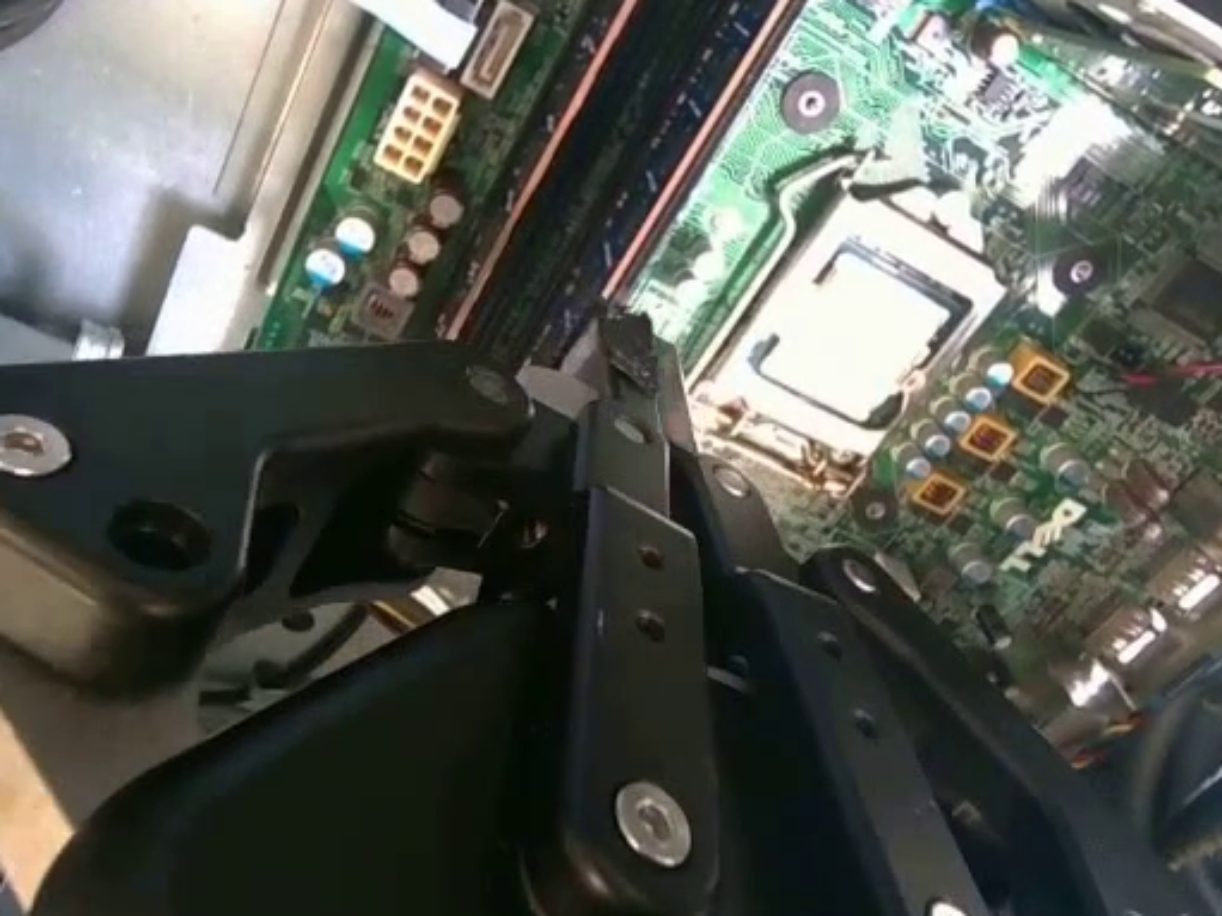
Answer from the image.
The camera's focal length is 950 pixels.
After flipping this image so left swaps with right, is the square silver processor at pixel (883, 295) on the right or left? left
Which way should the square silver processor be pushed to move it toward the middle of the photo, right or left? left
